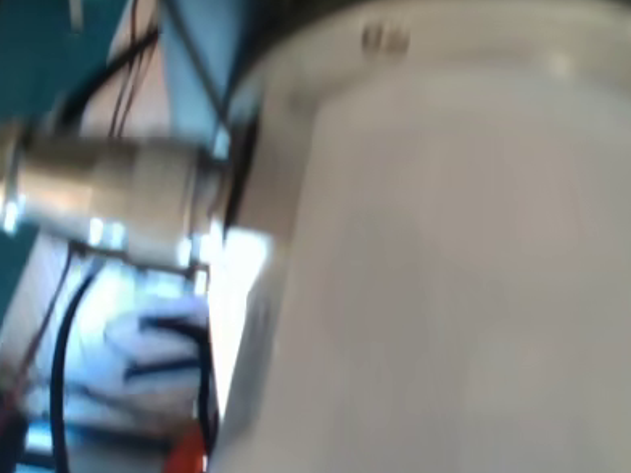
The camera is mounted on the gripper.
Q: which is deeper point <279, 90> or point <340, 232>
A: Point <279, 90>
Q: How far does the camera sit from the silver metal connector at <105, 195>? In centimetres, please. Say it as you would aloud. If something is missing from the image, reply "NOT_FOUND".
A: Nineteen centimetres
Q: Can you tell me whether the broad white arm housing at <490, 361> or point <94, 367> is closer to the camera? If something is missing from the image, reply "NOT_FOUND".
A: The broad white arm housing at <490, 361>
